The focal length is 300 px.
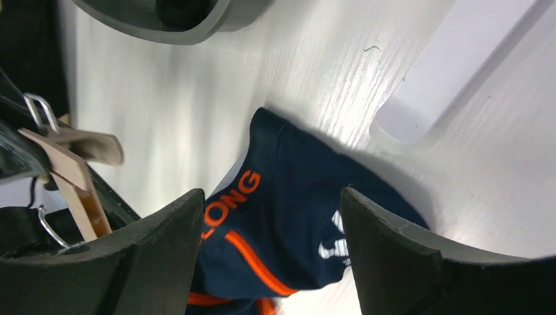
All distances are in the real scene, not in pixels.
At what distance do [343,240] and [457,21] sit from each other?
0.471 ft

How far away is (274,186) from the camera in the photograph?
0.233 m

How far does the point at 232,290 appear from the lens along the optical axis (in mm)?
244

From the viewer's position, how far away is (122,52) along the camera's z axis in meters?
0.364

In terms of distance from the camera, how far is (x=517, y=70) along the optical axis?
6.02 inches

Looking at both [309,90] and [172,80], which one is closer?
[309,90]

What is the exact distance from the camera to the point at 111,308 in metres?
0.065

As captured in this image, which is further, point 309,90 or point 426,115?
point 309,90

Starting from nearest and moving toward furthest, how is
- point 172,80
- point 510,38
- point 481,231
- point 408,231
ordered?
point 408,231 < point 510,38 < point 481,231 < point 172,80

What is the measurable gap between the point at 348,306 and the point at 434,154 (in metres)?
0.143

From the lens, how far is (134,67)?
0.355 m

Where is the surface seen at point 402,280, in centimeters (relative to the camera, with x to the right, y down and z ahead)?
(3.3, 3.2, 7.7)

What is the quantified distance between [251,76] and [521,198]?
0.202 m

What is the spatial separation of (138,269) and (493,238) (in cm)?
19.1

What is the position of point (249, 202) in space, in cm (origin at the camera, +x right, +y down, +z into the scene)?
(-2.3, 3.6, 23.8)

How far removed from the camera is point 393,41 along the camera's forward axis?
0.185 m

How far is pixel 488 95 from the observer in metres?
0.162

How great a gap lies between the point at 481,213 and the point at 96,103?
477 mm

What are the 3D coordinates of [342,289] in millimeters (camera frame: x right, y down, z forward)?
(53, 109, 244)

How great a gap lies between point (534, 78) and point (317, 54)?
4.90 inches

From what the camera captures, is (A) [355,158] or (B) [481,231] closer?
(B) [481,231]

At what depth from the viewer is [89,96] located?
1.443 feet

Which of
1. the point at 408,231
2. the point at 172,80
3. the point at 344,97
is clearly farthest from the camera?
the point at 172,80
